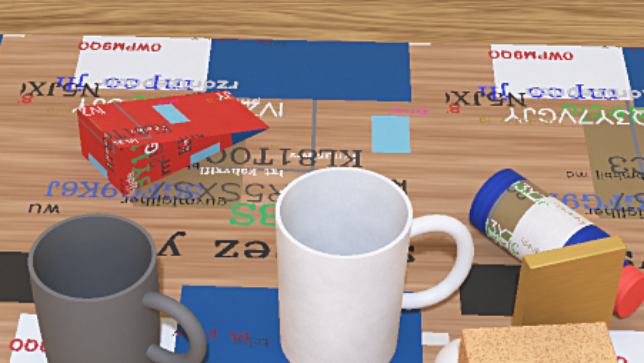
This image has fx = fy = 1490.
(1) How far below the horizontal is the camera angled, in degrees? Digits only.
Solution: 41
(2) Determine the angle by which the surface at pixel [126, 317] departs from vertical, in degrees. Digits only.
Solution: 1
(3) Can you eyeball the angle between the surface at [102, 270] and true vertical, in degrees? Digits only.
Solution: 2
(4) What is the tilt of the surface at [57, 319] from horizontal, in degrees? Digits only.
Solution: 89
